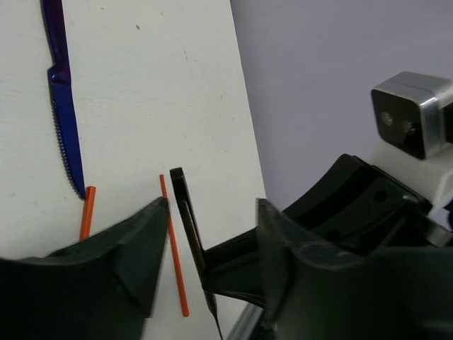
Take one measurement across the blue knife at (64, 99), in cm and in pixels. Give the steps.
Actual size ≈ 1.8 cm
Endpoints: (51, 101), (72, 98)
Size in the image = √((72 - 51)² + (101 - 98)²) = 21 px
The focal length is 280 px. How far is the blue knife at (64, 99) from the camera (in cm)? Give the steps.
Distance = focal length × actual size / size in the image = 280 × 1.8 / 21 = 24.0 cm
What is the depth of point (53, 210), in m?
0.228
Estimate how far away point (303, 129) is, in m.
0.724
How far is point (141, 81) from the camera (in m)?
0.348
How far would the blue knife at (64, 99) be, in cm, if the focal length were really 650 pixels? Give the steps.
Distance = focal length × actual size / size in the image = 650 × 1.8 / 21 = 55.7 cm
